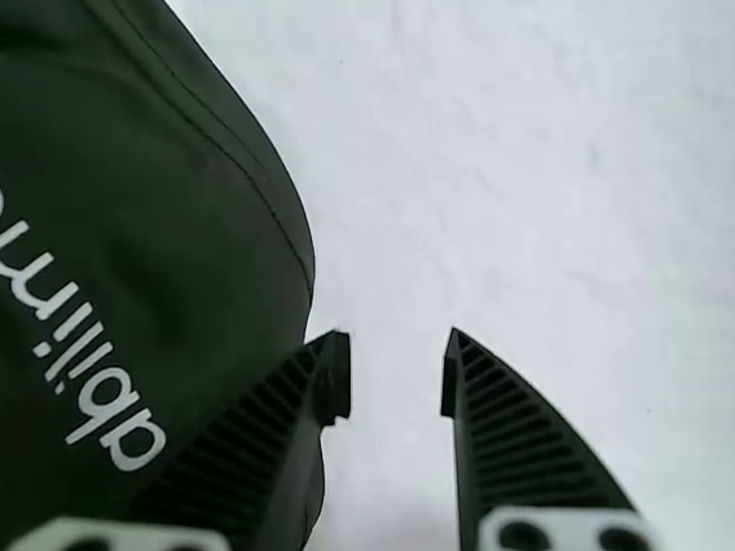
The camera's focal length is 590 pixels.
### the camera and pixel (271, 397) more than 2 inches apart? (Y/N)
Y.

### Depth estimate for pixel (731, 404), please. A rough figure will do.
8 inches or so.

### closer to camera: pixel (300, 277) or pixel (152, 399)?
pixel (152, 399)

### What is the depth value of pixel (699, 339)? A rough figure will do.
Pixel (699, 339) sits about 7 inches away.

